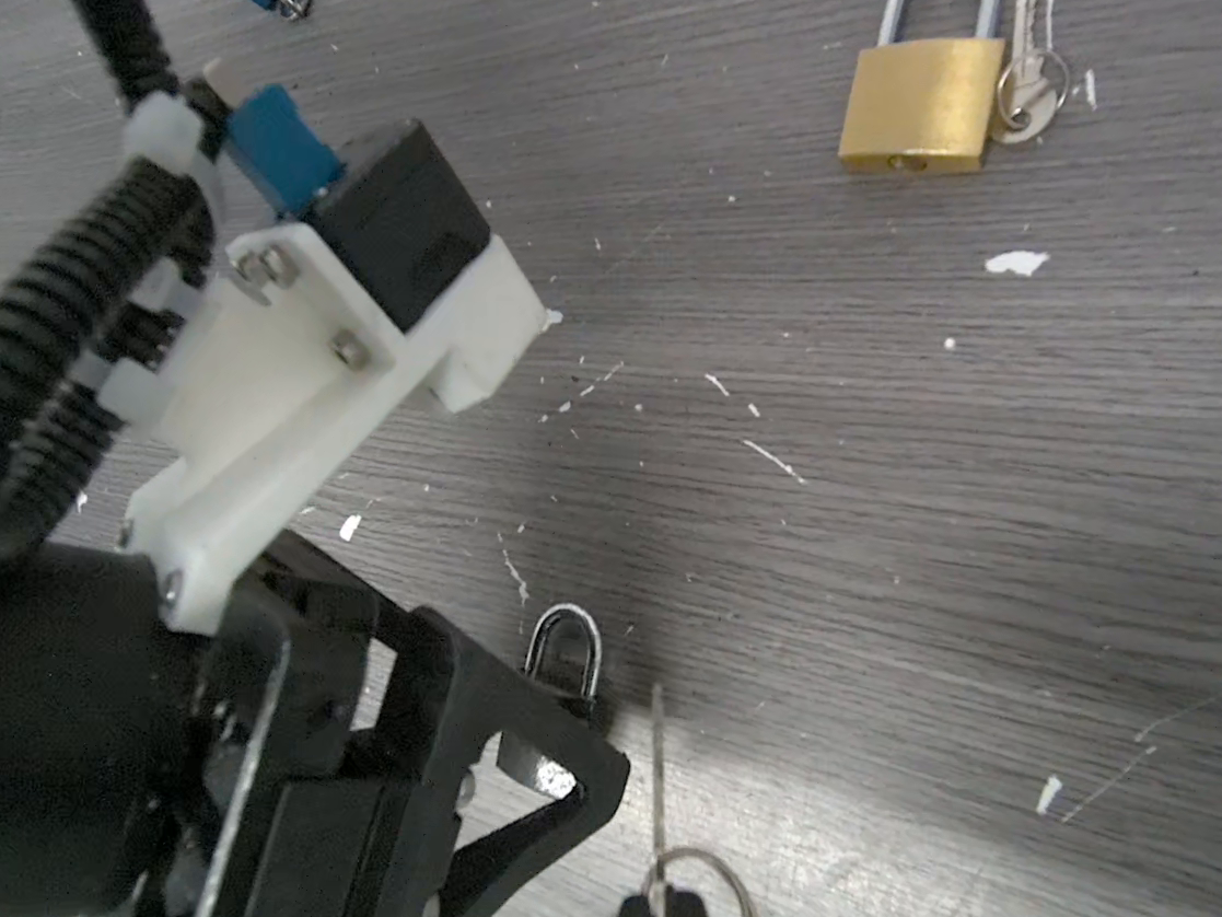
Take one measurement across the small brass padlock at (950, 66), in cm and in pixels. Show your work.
True span ≈ 3.3 cm
Opposite edges: (870, 49), (999, 77)
Apparent span = √((999 − 870)² + (77 − 49)²) = 132 px
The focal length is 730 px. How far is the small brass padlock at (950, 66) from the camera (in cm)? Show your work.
Depth = focal length × true span / apparent span = 730 × 3.3 / 132 = 18.2 cm
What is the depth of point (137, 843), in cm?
11.5
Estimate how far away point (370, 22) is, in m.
0.290
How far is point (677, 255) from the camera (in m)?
0.219
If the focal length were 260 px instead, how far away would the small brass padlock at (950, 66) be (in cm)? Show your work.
Depth = focal length × true span / apparent span = 260 × 3.3 / 132 = 6.5 cm
